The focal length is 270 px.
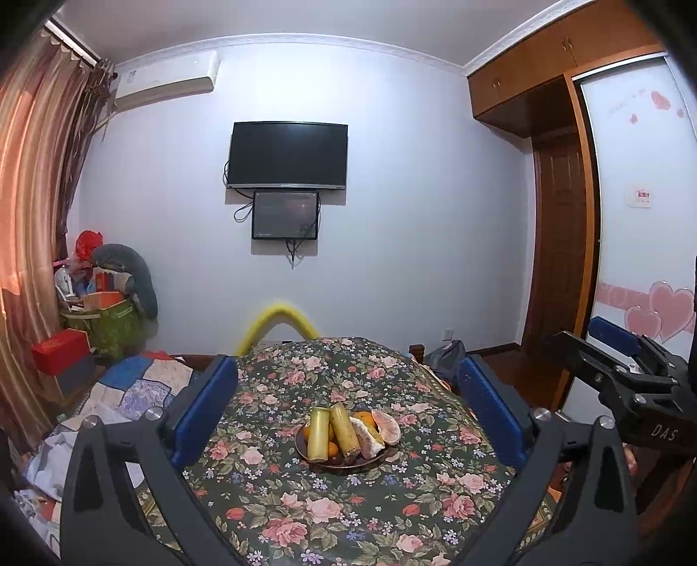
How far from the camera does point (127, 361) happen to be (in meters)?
0.81

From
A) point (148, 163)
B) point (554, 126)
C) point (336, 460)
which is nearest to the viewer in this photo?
point (336, 460)

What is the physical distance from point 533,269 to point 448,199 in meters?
1.07

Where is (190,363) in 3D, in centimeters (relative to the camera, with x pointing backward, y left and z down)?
(-98.4, 69.7, 36.2)

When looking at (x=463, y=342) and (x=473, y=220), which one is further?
(x=463, y=342)

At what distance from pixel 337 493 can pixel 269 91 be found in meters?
2.01

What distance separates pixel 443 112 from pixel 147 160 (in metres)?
2.20

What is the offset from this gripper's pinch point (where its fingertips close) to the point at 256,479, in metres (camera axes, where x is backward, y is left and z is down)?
(-0.212, 0.157, 0.303)

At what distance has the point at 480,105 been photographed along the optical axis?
5.252ft

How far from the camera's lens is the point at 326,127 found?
58.25 inches

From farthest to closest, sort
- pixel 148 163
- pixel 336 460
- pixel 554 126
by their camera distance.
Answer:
pixel 554 126 → pixel 148 163 → pixel 336 460

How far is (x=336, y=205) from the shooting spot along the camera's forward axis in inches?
64.83

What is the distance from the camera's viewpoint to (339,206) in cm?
165.2

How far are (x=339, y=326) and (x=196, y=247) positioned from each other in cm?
107.8

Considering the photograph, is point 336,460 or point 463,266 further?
point 463,266

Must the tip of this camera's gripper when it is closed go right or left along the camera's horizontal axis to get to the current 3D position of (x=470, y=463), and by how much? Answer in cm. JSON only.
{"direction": "right", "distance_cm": 23.6}

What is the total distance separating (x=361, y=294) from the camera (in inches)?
70.11

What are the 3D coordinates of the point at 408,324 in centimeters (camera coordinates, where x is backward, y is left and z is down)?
(-190.2, -43.0, 31.6)

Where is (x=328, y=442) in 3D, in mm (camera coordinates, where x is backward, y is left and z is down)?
(-429, 38, 298)

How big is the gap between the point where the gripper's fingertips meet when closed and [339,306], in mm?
1637

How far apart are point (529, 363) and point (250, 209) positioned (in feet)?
8.40

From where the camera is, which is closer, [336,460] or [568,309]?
[336,460]

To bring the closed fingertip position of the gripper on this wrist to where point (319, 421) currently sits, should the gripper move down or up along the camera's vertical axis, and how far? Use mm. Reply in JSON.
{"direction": "down", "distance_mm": 219}

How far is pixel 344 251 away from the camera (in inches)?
67.26

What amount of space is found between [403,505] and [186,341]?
5.703 ft

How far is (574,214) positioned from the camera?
1.50m

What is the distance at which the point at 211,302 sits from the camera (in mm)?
1565
